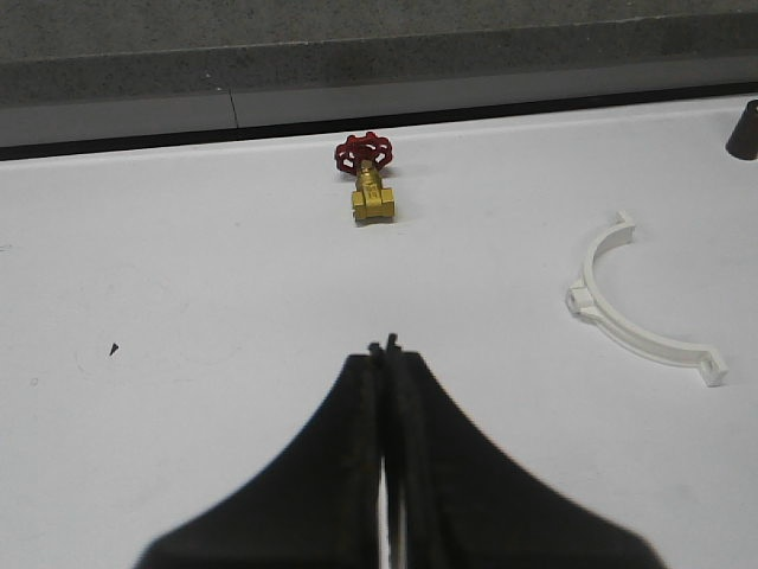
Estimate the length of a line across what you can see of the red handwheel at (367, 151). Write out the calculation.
True size ≈ 5.0 cm
Endpoints: (336, 159), (391, 145)
Apparent size = √((391 − 336)² + (159 − 145)²) = 57 px
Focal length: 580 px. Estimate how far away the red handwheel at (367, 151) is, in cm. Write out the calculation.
Depth = focal length × true size / apparent size = 580 × 5.0 / 57 = 50.9 cm
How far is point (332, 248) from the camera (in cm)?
47.1
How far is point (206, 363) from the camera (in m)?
0.399
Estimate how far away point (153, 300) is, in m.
0.435
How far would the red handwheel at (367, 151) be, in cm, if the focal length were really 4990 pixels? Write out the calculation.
Depth = focal length × true size / apparent size = 4990 × 5.0 / 57 = 437.7 cm
